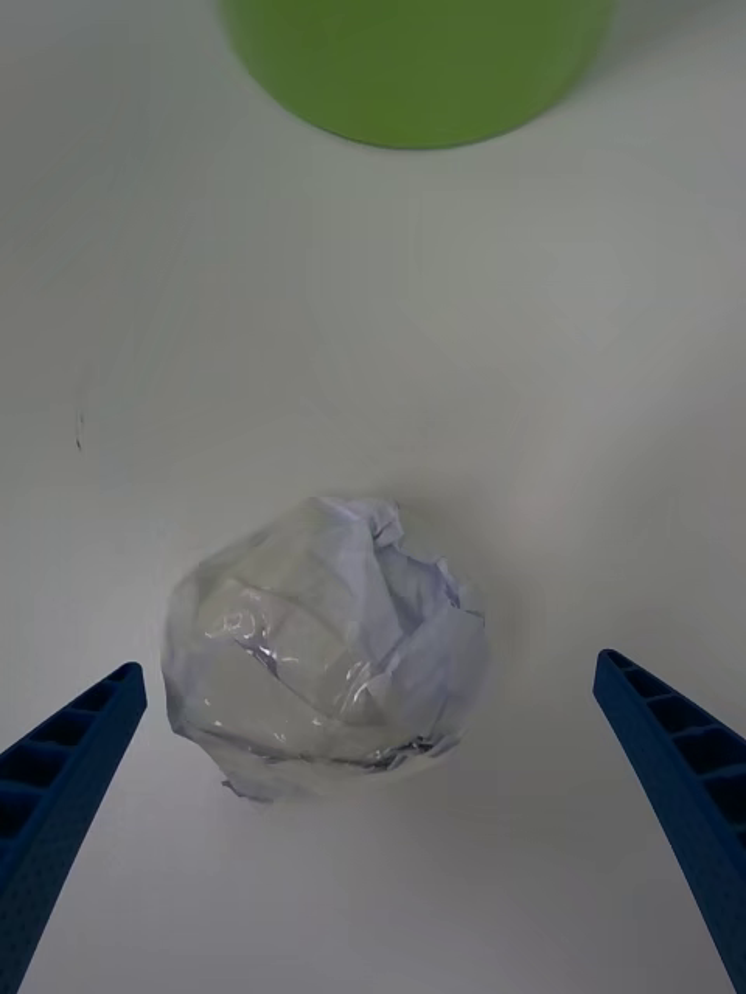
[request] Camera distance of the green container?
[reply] It's about 188 millimetres away.
